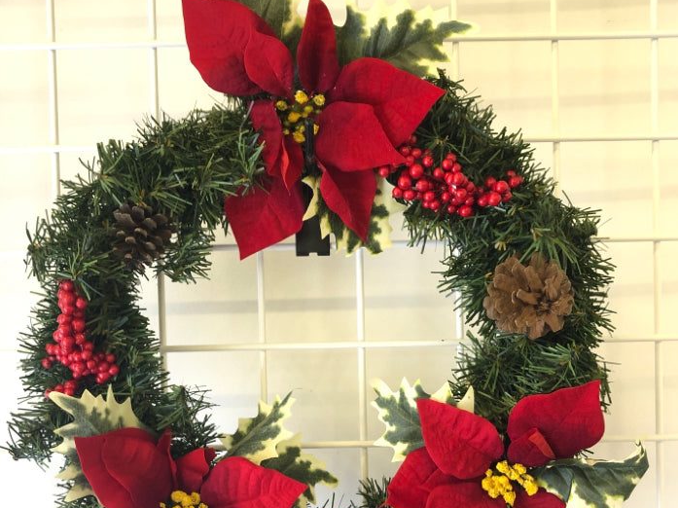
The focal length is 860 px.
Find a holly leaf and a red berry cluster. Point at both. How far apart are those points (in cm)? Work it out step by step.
Holly leaf: at (398, 35), depth ≈ 52.5 cm
Red berry cluster: at (445, 183), depth ≈ 52.2 cm
Difference in the image plane ≈ 9.6 cm
Depth difference = 52.5 - 52.2 = 0.3 cm
Straight-line distance = sqrt(difference in the image plane^2 + depth difference^2) = sqrt(9.6^2 + 0.3^2) = 9.6 cm
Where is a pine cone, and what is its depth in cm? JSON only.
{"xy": [529, 296], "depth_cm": 50.2}
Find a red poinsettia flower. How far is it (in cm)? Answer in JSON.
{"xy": [303, 113], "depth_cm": 53.0}
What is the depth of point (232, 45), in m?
0.508
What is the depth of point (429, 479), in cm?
51.1
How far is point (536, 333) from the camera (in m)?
0.504
